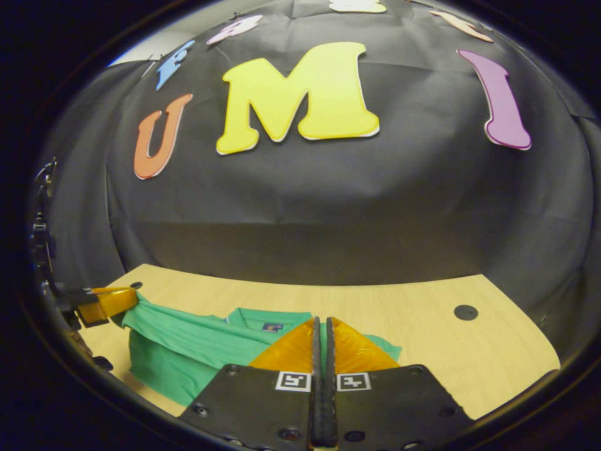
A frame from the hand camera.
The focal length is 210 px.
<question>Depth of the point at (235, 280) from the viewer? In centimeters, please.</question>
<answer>Approximately 50.4cm.</answer>
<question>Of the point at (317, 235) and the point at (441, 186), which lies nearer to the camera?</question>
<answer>The point at (441, 186) is in front.</answer>
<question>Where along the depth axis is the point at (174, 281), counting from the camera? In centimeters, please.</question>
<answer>Estimated at 49.9cm.</answer>
